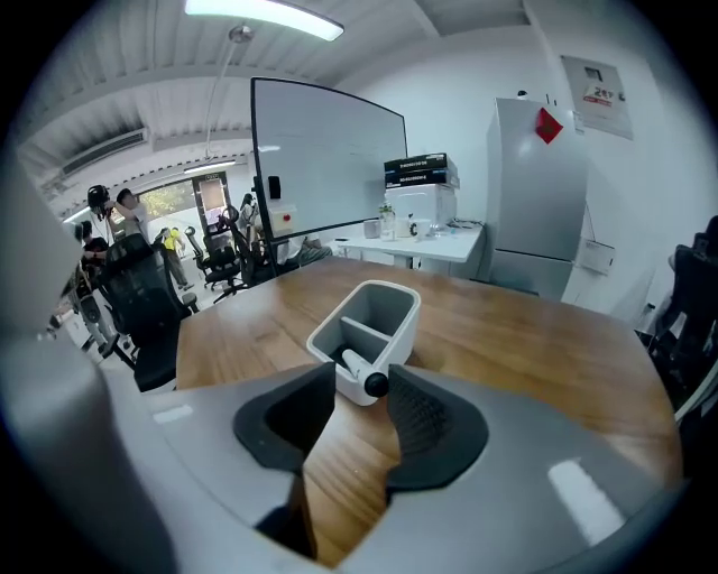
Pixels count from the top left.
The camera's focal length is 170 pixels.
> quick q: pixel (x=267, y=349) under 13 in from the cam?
Yes
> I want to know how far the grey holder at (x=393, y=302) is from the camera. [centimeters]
About 22.7 cm
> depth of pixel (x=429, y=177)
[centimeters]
About 76.6 cm
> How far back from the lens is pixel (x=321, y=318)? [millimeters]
About 322 mm
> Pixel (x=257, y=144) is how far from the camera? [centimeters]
About 58.3 cm
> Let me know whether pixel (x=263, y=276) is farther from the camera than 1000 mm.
Yes
